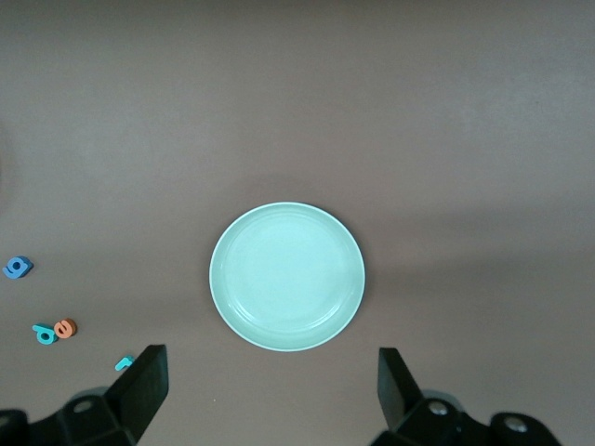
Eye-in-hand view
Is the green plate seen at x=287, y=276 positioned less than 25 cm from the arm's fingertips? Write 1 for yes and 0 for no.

0

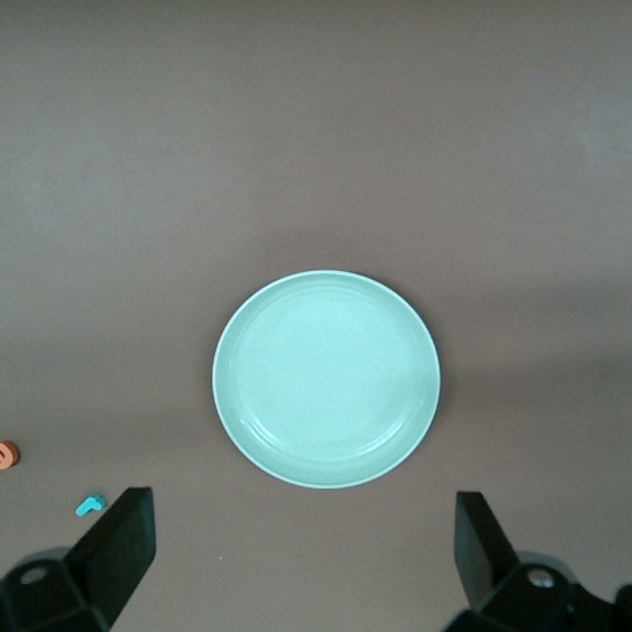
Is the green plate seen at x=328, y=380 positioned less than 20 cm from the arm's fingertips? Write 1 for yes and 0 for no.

0

